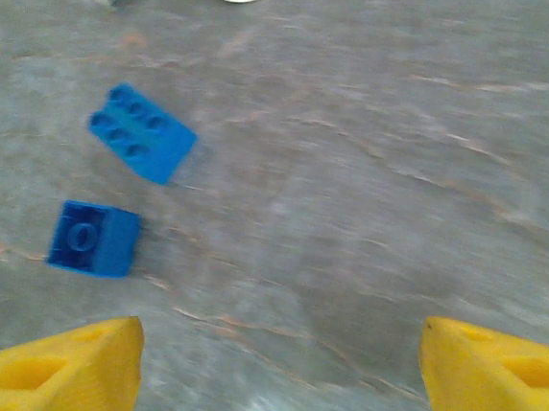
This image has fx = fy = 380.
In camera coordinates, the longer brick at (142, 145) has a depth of 17.8 cm.
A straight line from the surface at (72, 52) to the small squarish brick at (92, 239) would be 14.6 cm long.
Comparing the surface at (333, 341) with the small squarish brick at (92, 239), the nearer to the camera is the surface at (333, 341).
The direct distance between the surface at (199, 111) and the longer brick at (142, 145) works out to 3.6 cm.
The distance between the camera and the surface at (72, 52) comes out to 24.6 cm.
